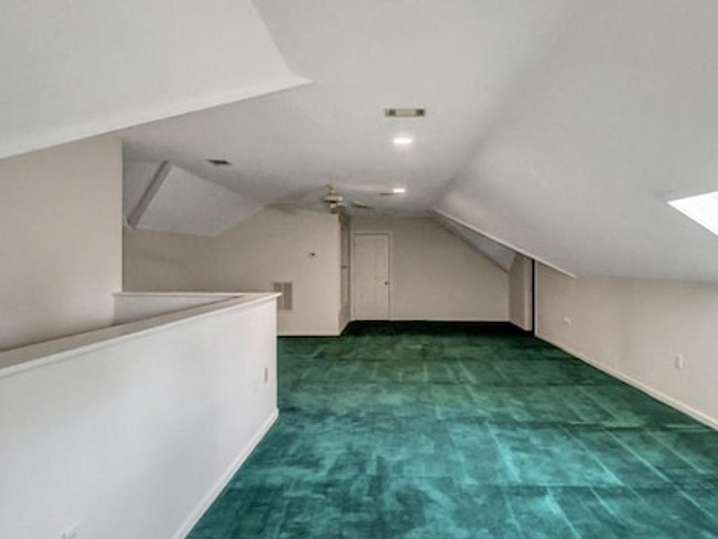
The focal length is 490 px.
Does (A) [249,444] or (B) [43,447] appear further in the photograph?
(A) [249,444]

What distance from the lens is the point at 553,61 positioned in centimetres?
210

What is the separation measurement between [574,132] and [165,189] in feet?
14.6

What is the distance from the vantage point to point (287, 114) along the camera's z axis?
10.3 ft

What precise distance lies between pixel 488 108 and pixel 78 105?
2.10 meters

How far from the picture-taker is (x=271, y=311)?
14.0 feet

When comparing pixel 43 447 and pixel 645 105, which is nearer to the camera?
pixel 43 447

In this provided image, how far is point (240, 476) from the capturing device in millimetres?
3107

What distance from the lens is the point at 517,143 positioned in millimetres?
3297

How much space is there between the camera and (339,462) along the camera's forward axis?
3.27 metres

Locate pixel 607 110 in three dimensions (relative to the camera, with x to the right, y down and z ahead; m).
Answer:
(1.16, -0.74, 2.20)

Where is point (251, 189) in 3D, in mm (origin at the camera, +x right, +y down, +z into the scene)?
(-1363, -1025, 6320)

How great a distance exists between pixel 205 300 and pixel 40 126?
2298mm

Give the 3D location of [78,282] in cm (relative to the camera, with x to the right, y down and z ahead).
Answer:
(-208, 10, 377)

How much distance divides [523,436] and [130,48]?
3.49m

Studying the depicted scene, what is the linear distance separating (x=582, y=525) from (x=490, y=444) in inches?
44.5

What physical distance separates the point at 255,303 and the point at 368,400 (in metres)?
1.66

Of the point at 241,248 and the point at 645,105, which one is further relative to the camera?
the point at 241,248

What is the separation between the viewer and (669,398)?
14.3 feet

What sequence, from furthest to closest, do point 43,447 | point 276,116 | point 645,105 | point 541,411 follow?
1. point 541,411
2. point 276,116
3. point 645,105
4. point 43,447

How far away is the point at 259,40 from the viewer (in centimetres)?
208

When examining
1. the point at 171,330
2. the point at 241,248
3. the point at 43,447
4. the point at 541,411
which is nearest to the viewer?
the point at 43,447

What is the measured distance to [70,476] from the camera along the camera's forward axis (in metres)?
1.67
